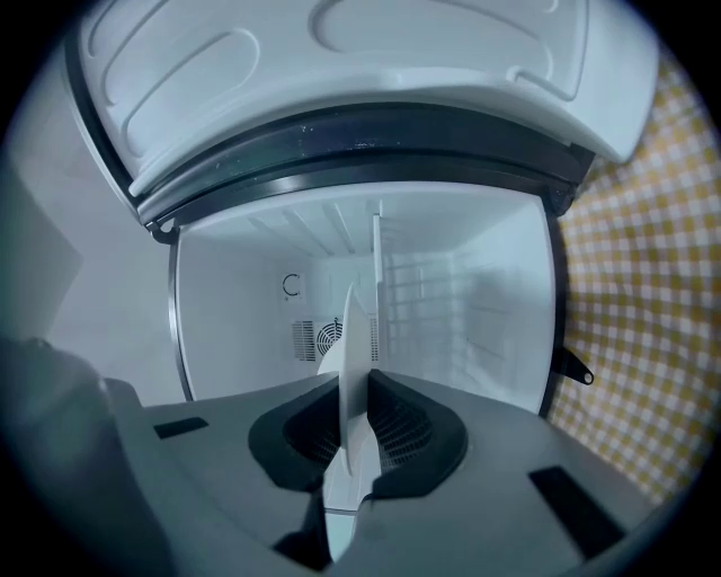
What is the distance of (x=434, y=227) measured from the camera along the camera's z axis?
0.189 m

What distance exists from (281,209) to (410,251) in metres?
0.234

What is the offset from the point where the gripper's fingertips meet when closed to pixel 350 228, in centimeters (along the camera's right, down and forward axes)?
(-0.4, -12.2, 8.2)

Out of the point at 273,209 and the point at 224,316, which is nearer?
the point at 273,209

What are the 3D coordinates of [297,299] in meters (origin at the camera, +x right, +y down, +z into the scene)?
(-0.127, 0.022, 0.332)

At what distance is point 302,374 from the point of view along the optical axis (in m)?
0.329

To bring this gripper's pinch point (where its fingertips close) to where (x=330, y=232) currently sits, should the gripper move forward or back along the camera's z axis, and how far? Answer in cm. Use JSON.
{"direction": "forward", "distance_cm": 9.2}

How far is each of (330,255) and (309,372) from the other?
0.800 feet

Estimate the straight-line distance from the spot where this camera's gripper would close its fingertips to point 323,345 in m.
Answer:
0.235

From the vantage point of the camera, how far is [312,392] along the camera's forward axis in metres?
0.070

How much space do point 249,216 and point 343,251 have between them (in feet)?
0.556

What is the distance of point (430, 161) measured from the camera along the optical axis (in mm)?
92

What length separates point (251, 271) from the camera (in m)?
0.262

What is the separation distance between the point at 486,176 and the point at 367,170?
0.094 meters

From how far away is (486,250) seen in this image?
205 mm

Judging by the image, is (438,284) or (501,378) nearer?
(501,378)

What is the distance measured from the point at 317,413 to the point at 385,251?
0.266 meters

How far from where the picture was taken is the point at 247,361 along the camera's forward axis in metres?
0.236

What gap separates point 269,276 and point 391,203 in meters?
0.274

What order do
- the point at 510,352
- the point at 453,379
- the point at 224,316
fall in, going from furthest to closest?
1. the point at 453,379
2. the point at 224,316
3. the point at 510,352

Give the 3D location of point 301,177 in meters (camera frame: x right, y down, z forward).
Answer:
(-0.042, -0.079, 0.105)

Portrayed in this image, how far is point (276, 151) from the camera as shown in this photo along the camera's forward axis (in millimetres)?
77

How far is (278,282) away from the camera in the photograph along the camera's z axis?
333mm

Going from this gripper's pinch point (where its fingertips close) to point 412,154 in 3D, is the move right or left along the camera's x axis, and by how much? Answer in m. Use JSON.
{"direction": "right", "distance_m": 0.039}

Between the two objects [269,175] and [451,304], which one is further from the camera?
[451,304]

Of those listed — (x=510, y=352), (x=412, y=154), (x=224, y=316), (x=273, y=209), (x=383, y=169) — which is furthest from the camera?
(x=224, y=316)

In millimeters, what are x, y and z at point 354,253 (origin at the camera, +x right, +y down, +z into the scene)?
(-11, -62, 297)
